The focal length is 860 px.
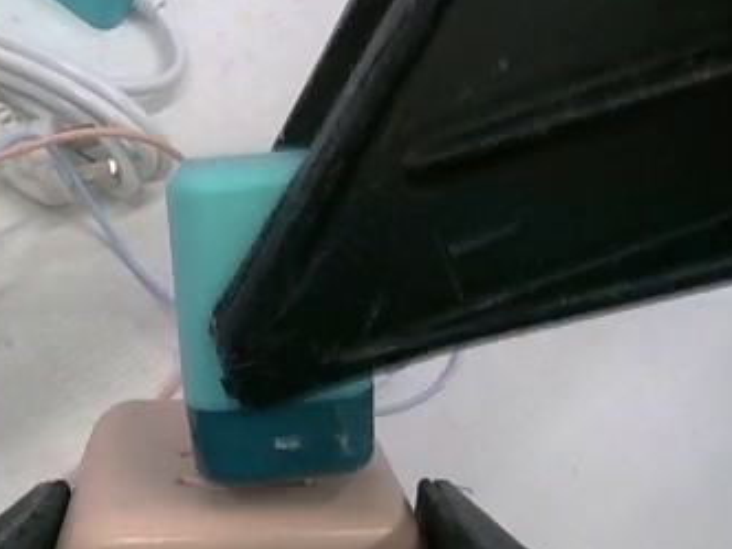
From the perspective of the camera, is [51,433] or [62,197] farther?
[62,197]

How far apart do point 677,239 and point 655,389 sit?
1.243ft

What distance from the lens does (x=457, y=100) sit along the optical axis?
4.07 inches

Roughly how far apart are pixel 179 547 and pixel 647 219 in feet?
0.248

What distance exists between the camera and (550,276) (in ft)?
0.357

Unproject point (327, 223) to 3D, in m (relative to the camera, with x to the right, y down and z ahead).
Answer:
(-0.005, -0.006, 0.105)

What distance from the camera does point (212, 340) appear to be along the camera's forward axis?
111 mm

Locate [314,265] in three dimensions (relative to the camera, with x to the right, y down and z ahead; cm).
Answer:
(-0.6, -0.1, 10.6)

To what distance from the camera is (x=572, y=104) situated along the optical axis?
0.339ft

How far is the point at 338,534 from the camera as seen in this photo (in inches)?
4.73

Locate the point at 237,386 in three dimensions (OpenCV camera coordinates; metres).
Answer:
(-0.017, 0.014, 0.109)

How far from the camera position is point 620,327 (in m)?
0.472

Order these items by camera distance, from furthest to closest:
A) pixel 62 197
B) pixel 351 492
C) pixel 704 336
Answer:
pixel 704 336, pixel 62 197, pixel 351 492

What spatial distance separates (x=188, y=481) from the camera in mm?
130

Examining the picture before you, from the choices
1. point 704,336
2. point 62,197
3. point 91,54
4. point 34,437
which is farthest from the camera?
point 704,336

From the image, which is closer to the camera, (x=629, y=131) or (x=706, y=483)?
(x=629, y=131)

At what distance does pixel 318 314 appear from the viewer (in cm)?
10.7

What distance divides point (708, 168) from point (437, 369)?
0.300 m

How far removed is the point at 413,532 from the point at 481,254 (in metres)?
0.046

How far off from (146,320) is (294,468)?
238 millimetres

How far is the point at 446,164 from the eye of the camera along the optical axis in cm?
10.5

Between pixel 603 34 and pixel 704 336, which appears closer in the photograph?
pixel 603 34

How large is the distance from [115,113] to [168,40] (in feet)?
0.303
